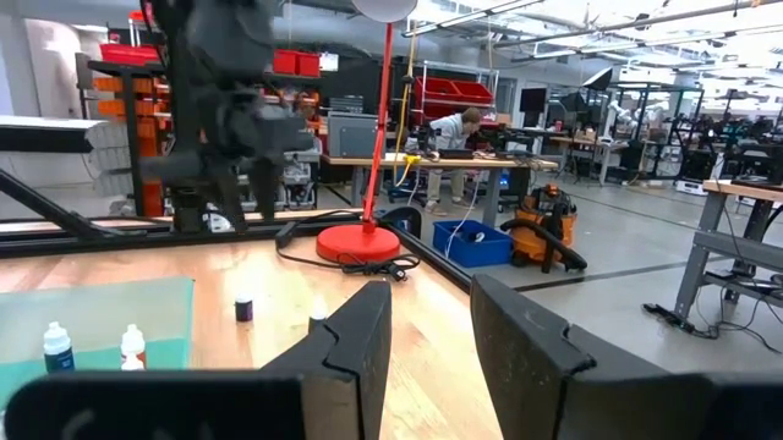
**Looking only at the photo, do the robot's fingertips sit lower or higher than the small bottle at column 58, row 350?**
higher

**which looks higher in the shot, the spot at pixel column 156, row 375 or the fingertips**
the fingertips

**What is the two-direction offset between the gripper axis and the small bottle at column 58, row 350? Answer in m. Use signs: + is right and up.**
-0.304, -0.170

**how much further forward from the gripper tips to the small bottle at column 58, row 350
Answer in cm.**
18.5

